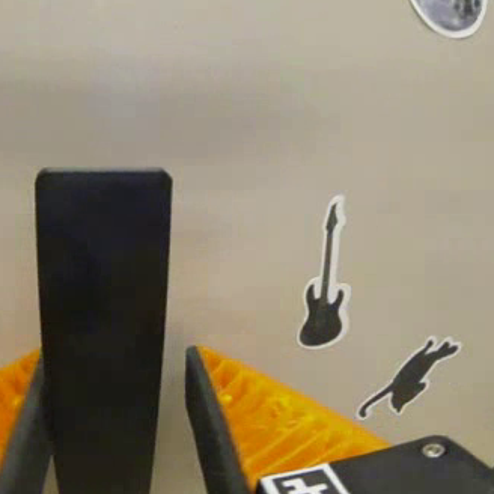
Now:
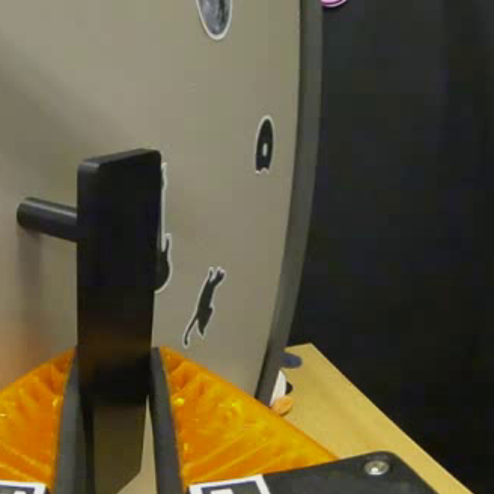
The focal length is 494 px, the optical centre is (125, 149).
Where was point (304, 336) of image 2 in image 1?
hidden
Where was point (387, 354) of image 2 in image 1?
hidden
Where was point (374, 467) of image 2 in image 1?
on the gripper
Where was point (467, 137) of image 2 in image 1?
out of view
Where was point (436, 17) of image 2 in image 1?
hidden
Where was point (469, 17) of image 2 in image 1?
out of view
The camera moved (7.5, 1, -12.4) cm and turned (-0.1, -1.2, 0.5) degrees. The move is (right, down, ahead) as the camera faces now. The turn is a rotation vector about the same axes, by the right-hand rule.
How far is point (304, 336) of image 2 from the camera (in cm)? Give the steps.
Same point in image 1: hidden, so can't triangulate
Estimated depth ≈ 102.3 cm
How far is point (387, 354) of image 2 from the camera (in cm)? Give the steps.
Same point in image 1: hidden, so can't triangulate
Estimated depth ≈ 103.3 cm
